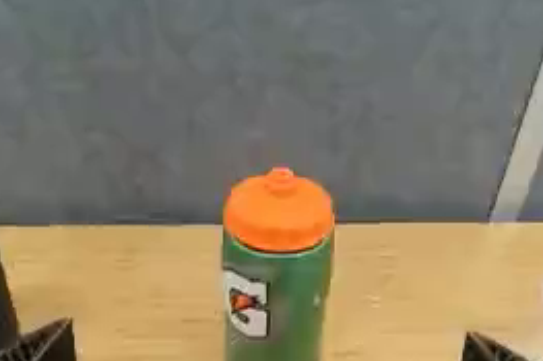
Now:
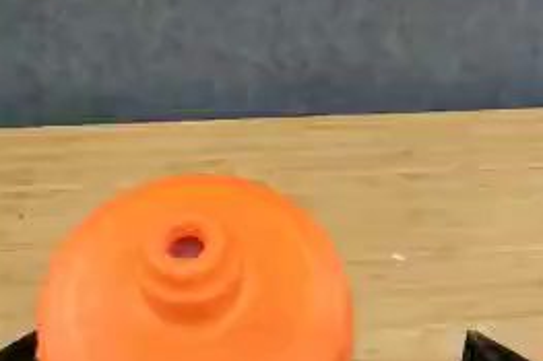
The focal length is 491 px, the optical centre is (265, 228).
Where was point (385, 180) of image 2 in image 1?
[366, 257]
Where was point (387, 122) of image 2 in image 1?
[367, 227]
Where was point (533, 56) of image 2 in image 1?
[461, 189]
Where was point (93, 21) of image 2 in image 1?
[187, 158]
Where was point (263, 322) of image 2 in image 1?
[305, 200]
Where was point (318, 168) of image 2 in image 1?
hidden
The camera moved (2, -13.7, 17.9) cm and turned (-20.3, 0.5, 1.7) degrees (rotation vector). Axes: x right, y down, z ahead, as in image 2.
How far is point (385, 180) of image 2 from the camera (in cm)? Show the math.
Match in image 1: (366, 257)
Lens distortion: small
With the camera's turn undone = (366, 257) rotated by (20.3, -0.5, -1.7) degrees = (364, 76)
Shift in y = 76 - 180 = -104 px
Pixels from centre = 76 - 228 = -152 px
Depth = (focal length · move down - pixels from centre · move ahead) / shift = (491 · (-13.7) - (-152) · 17.9) / (-104) = (-6726.7 - (-2720.8)) / (-104) = -4005.9 / (-104) = 38.5 cm
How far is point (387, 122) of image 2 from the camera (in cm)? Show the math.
Match in image 1: (367, 227)
Lens distortion: small
With the camera's turn undone = (367, 227) rotated by (20.3, -0.5, -1.7) degrees = (366, 42)
Shift in y = 42 - 122 = -80 px
Pixels from centre = 42 - 228 = -186 px
Depth = (focal length · move down - pixels from centre · move ahead) / shift = (491 · (-13.7) - (-186) · 17.9) / (-80) = (-6726.7 - (-3329.4)) / (-80) = -3397.3 / (-80) = 42.5 cm
